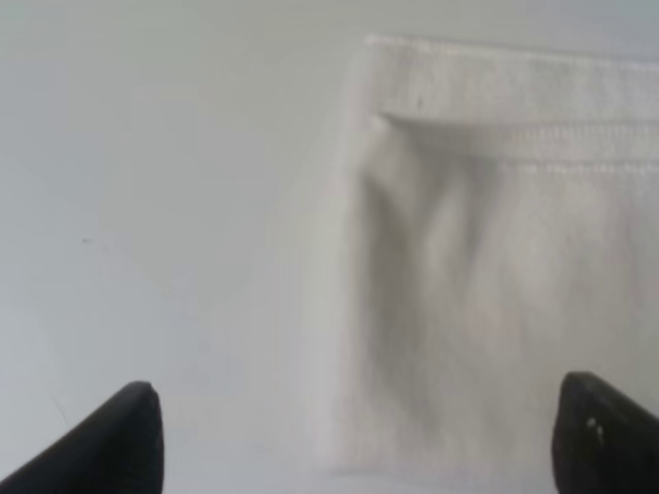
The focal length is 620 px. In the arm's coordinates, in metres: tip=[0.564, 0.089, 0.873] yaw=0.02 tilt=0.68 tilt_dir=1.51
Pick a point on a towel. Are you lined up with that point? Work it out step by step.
Towel: pixel (488, 225)
Spot straight below the gripper: (320, 413)
Error right in the picture ≈ 0.077 m
Error up in the picture ≈ 0.082 m
Picture right, in the arm's axes = (cos(yaw), sin(yaw)) = (cos(0.02), sin(0.02)) = (1.000, 0.020)
Picture up, in the arm's axes = (-sin(yaw), cos(yaw)) = (-0.020, 1.000)
Move = error right × picture right + error up × picture up = 0.077 × (1.000, 0.020) + 0.082 × (-0.020, 1.000) = (0.075, 0.084) m
New position = tip + move = (0.564, 0.089) + (0.075, 0.084) = (0.639, 0.173) m
Length of the move = √(0.075² + 0.084²) = 0.113 m
Lined up (within 0.02 m)? 0.113 ≥ 0.02, so no
